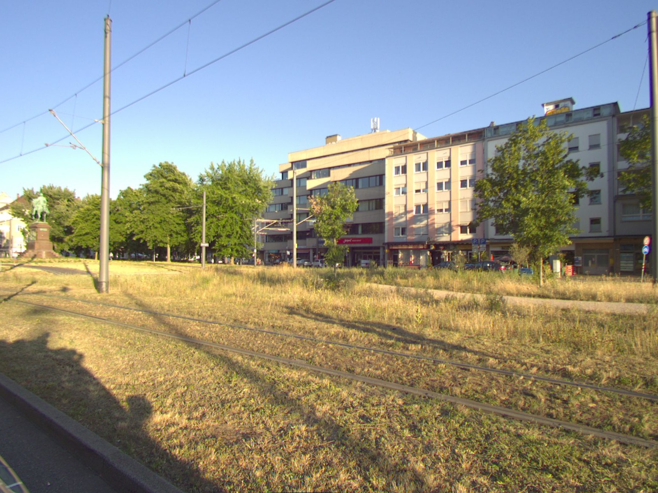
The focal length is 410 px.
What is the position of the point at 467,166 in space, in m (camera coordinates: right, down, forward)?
(17.98, -10.20, 54.62)

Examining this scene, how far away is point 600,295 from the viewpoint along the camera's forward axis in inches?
577

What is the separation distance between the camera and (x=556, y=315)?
1063 centimetres

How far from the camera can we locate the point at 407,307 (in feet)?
35.7

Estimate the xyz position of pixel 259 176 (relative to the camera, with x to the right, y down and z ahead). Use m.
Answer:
(-10.33, -10.11, 59.86)

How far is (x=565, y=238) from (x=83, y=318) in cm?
1671

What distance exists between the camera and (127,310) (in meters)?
11.8

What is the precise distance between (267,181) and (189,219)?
15.4m

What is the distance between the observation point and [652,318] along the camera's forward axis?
10.1m

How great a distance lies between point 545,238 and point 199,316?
539 inches

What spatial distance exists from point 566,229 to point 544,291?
9.17ft

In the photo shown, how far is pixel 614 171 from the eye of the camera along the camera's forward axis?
44849 mm

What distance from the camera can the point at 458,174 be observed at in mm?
55129

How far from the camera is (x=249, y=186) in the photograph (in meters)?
61.8

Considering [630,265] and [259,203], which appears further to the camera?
[259,203]

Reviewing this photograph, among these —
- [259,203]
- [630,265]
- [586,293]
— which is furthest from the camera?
[259,203]

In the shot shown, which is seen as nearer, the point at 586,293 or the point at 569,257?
the point at 586,293

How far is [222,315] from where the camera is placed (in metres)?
10.5

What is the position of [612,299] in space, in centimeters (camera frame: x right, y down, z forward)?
(944, 173, 1429)

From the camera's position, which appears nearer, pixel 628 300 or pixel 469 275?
pixel 628 300

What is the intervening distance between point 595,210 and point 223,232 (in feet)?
153

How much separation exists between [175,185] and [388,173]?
33.1 metres

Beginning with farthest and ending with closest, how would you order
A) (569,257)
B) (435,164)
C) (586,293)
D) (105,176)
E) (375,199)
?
(375,199) > (435,164) > (569,257) > (105,176) > (586,293)
